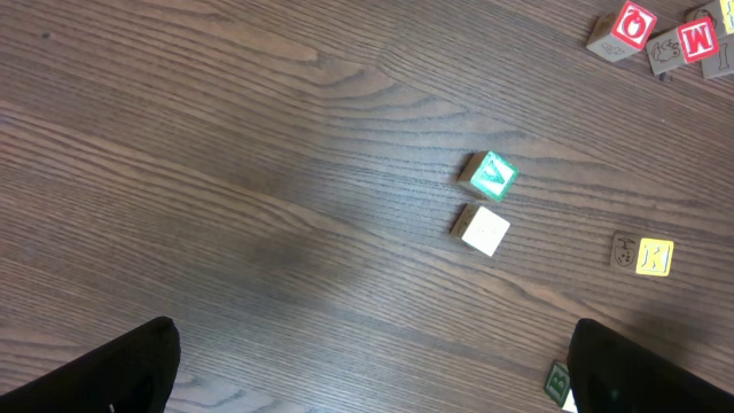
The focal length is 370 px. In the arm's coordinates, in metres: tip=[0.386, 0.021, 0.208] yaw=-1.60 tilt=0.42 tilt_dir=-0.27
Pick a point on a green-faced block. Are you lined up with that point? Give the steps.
Green-faced block: at (487, 177)
Spot straight below the gripper: (338, 235)
Error right in the picture ≈ 0.113 m
Error up in the picture ≈ 0.049 m
Picture right, in the arm's axes = (cos(yaw), sin(yaw)) = (cos(-1.60), sin(-1.60)) = (-0.029, -1.000)
Picture up, in the arm's axes = (-sin(yaw), cos(yaw)) = (1.000, -0.029)
Move = error right * picture right + error up * picture up = 0.113 * (-0.029, -1.000) + 0.049 * (1.000, -0.029) = (0.046, -0.114) m
Goal = tip + move = (0.386, 0.021) + (0.046, -0.114) = (0.432, -0.093) m
Distance to move = sqrt(0.046^2 + (-0.114)^2) = 0.123 m
Lined up (within 0.02 m)? 0.123 >= 0.02, so no
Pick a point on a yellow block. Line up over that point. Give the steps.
Yellow block: at (656, 248)
Spot straight below the gripper: (338, 235)
Error right in the picture ≈ 0.259 m
Error up in the picture ≈ -0.005 m
Picture right, in the arm's axes = (cos(yaw), sin(yaw)) = (cos(-1.60), sin(-1.60)) = (-0.029, -1.000)
Picture up, in the arm's axes = (-sin(yaw), cos(yaw)) = (1.000, -0.029)
Move = error right * picture right + error up * picture up = 0.259 * (-0.029, -1.000) + (-0.005) * (1.000, -0.029) = (-0.013, -0.259) m
Goal = tip + move = (0.386, 0.021) + (-0.013, -0.259) = (0.373, -0.238) m
Distance to move = sqrt((-0.013)^2 + (-0.259)^2) = 0.259 m
Lined up before moving (within 0.02 m)? 0.259 >= 0.02, so no
